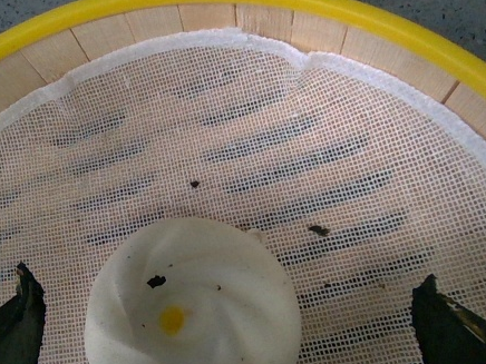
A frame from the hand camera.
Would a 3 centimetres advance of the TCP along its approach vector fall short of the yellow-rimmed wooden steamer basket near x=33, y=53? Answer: Yes
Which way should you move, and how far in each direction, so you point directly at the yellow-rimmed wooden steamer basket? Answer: Left: 5.6 centimetres / up: 4.1 centimetres
